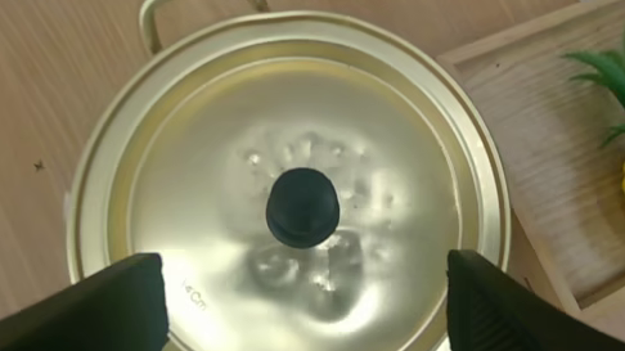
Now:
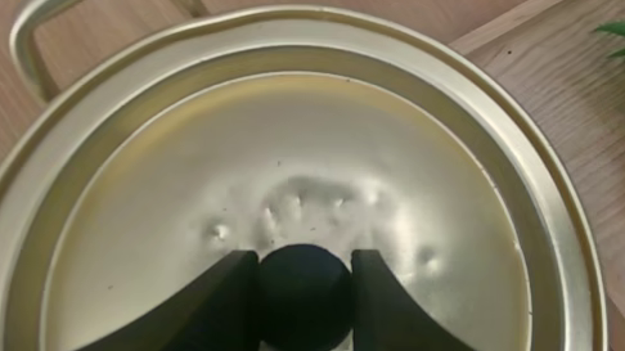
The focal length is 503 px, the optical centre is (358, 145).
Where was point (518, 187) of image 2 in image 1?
[469, 160]
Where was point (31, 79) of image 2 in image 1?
[147, 39]
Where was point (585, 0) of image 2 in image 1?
[569, 31]
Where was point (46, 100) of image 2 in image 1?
[153, 53]
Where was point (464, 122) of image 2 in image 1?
[437, 109]
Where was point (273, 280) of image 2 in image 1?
[288, 187]
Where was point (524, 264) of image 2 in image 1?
[460, 218]
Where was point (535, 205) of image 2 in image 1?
[479, 174]
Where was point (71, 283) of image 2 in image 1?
[155, 177]
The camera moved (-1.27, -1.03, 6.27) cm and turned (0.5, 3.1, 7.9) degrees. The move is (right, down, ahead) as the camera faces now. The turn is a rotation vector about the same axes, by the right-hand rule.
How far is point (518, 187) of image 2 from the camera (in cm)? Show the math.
Match in image 1: (469, 160)
Lens distortion: small
With the camera's turn undone = (469, 160) rotated by (-0.5, -3.1, -7.9) degrees = (442, 151)
Shift in x = 442 - 518 = -76 px
Pixels from centre = 442 - 358 = 84 px
Depth = (focal length × move right - pixels from centre × move ahead) / shift = (503 × (-1.27) - 84 × 6.27) / (-76) = (-638.81 - 526.68) / (-76) = -1165.49 / (-76) = 15.3 cm
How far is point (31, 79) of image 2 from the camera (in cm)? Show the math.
Match in image 1: (147, 39)
Lens distortion: small
With the camera's turn undone = (147, 39) rotated by (-0.5, -3.1, -7.9) degrees = (102, 74)
Shift in x = 102 - 31 = 71 px
Pixels from centre = 102 - 358 = -256 px
Depth = (focal length × move right - pixels from centre × move ahead) / shift = (503 × (-1.27) - (-256) × 6.27) / 71 = (-638.81 - (-1605.12)) / 71 = 966.31 / 71 = 13.6 cm
